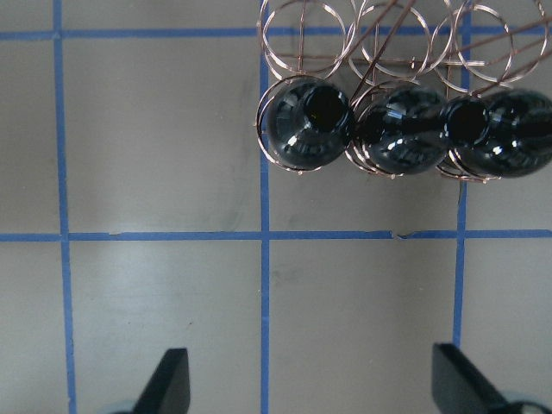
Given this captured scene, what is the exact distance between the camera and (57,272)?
0.49 m

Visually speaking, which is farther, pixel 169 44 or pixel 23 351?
pixel 23 351

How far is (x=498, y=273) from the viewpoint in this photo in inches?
19.20

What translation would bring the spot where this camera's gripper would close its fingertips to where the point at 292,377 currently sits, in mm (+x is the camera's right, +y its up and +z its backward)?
(4, -157, -340)

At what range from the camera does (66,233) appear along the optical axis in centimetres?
48.4

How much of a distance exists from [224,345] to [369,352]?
18.1 centimetres

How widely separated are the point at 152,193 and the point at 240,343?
21.4cm

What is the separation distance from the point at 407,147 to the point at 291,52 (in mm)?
226

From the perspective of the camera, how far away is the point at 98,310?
493 mm

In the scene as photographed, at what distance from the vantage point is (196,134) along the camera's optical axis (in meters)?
0.47

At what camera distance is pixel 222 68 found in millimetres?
467

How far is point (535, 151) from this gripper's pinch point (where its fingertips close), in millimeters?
250

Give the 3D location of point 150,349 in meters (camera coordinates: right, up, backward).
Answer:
(-0.163, -0.182, -0.497)

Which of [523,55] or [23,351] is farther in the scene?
[23,351]

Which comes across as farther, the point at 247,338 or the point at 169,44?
the point at 247,338

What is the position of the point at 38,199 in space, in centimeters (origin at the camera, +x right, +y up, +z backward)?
(-29.4, 0.6, -48.1)

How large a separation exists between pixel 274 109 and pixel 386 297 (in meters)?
0.29

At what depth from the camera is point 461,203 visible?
48.0 cm

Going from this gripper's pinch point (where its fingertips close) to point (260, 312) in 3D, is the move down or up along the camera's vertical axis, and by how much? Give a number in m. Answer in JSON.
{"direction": "down", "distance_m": 0.074}

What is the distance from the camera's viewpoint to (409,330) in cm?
49.4

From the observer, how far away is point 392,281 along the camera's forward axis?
0.49 m

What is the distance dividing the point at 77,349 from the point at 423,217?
458 millimetres

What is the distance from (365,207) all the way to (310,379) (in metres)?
0.23

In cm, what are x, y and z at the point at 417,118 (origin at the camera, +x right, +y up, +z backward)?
(10.2, 6.4, -29.7)

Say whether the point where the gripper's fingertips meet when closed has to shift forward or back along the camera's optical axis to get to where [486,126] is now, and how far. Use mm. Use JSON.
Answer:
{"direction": "forward", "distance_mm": 128}
